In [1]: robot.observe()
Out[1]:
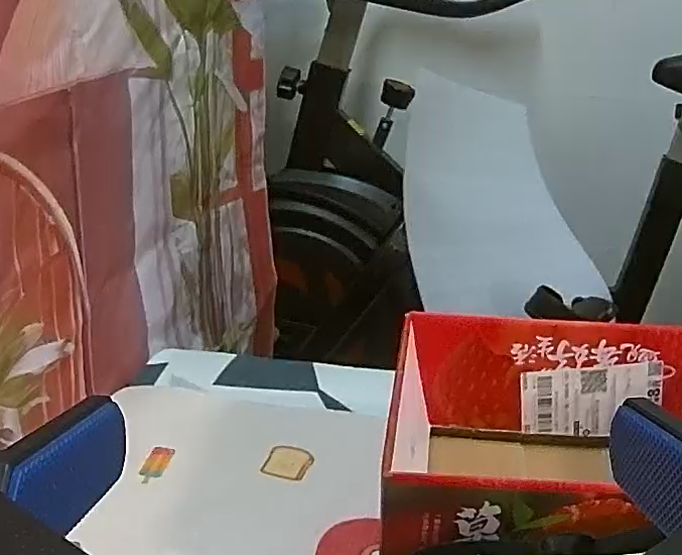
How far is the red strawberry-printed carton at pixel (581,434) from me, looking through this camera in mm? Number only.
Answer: 643
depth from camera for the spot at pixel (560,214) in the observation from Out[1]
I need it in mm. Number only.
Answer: 1273
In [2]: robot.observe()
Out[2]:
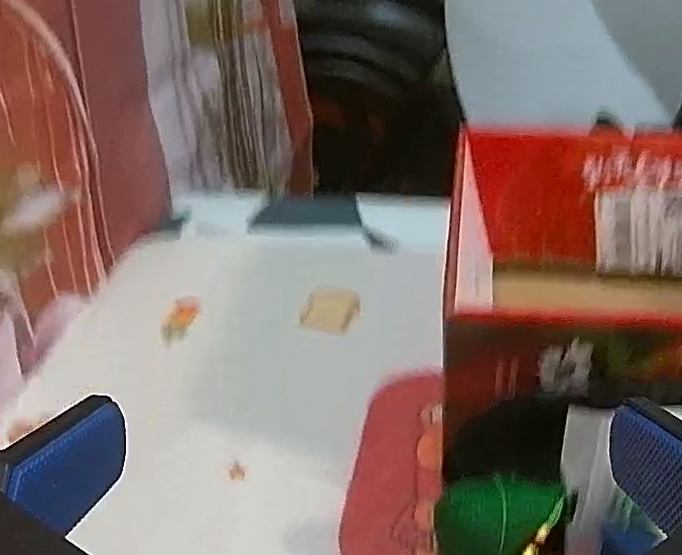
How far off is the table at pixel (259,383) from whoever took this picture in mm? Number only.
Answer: 506
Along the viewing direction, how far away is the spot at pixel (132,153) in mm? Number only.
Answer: 639
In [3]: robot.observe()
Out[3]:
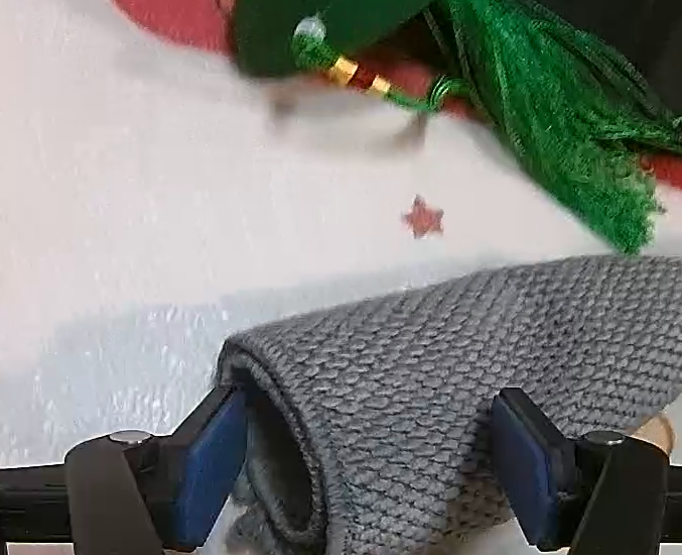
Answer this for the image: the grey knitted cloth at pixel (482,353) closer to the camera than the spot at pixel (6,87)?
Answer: yes
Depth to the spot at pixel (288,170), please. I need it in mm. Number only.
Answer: 210
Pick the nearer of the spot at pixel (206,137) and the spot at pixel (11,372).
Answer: spot at pixel (11,372)
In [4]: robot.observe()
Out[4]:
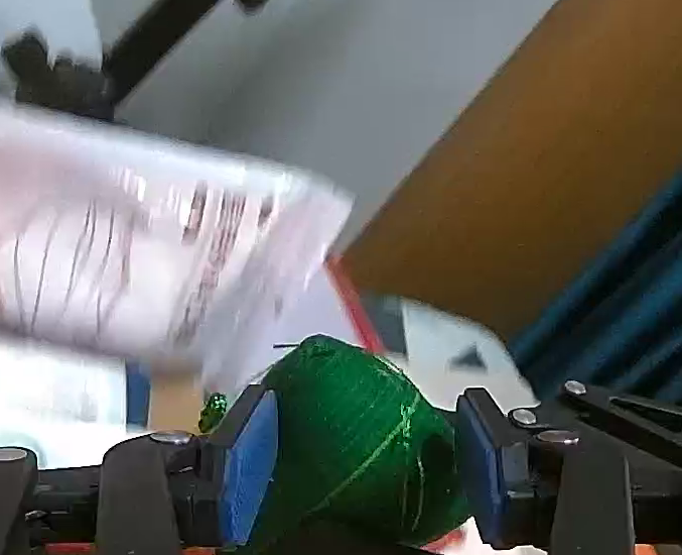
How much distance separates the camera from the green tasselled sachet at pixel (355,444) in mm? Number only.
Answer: 137
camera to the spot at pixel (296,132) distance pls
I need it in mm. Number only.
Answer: 1124
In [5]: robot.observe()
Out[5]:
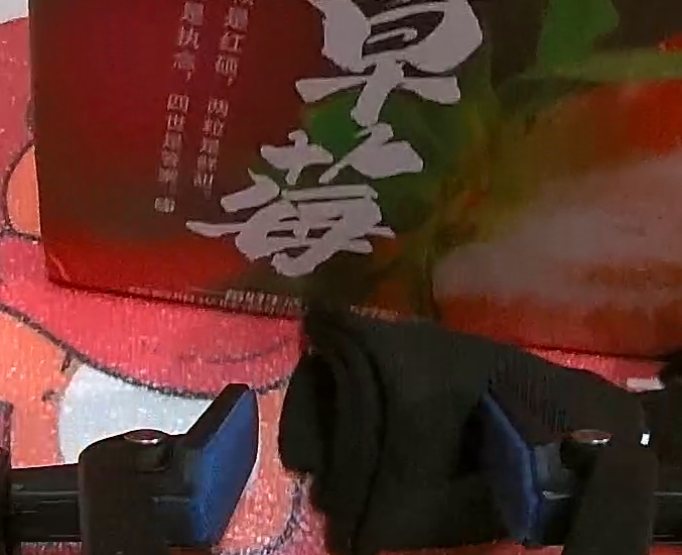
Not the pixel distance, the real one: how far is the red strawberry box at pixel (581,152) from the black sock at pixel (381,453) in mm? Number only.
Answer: 67
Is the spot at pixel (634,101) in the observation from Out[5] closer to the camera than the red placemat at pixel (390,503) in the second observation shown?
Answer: yes
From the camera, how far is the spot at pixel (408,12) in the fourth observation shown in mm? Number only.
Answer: 981
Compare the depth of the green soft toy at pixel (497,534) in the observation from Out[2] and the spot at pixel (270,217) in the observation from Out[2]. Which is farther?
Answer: spot at pixel (270,217) in the observation from Out[2]
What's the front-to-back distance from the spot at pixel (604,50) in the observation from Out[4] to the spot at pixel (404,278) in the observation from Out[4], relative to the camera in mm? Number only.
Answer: 163
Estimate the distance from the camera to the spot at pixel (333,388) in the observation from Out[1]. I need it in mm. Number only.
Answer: 760
